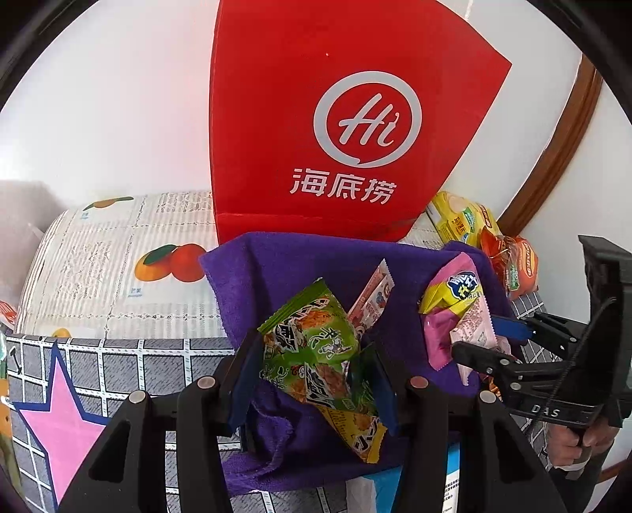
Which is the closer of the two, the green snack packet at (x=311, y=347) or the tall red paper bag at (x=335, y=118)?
green snack packet
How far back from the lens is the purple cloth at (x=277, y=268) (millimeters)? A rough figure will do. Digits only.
220
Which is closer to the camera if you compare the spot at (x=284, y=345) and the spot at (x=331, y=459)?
spot at (x=284, y=345)
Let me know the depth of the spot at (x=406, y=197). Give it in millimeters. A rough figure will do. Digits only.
221
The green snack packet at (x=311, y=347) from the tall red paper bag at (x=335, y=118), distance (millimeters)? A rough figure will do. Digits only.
147
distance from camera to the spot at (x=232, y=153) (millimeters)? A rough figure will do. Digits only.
155
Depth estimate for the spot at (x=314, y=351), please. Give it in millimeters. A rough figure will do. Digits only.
108
